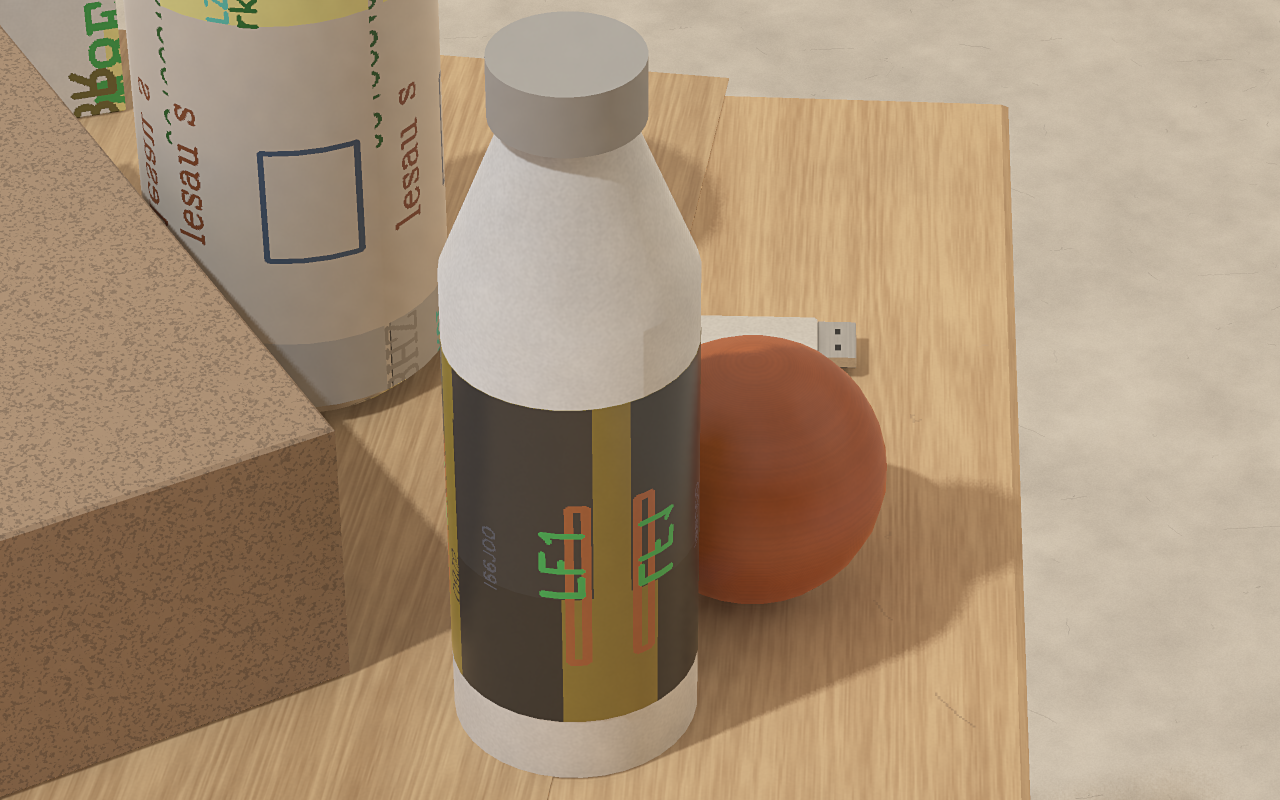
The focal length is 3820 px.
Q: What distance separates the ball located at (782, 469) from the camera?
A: 77.7 cm, roughly.
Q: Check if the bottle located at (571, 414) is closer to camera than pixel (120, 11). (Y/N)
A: Y
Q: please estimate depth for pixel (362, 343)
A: The camera is 85.3 cm from pixel (362, 343).
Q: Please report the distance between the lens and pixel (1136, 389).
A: Pixel (1136, 389) sits about 204.2 cm away.
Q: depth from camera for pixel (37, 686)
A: It's about 75.3 cm away.
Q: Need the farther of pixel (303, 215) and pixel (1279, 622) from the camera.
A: Pixel (1279, 622) is the farther one.
